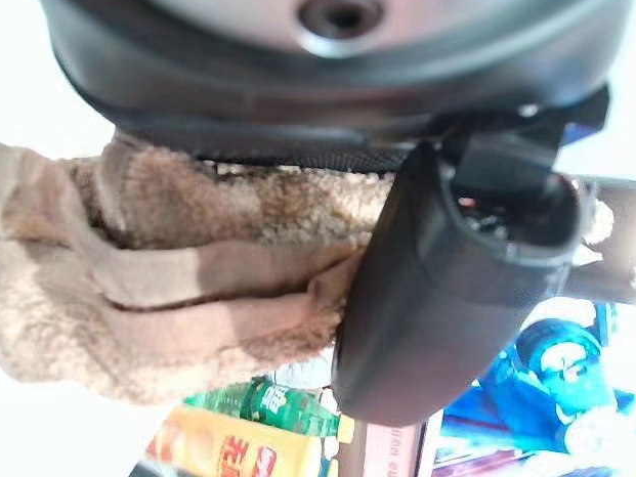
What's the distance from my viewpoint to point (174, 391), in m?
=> 0.083 meters
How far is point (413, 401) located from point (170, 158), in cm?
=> 8.2 centimeters
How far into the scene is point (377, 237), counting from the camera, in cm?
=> 6.9 centimeters
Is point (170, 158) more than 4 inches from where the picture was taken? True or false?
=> false
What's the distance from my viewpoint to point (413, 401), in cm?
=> 7.3 centimeters
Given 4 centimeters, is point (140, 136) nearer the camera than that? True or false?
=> false
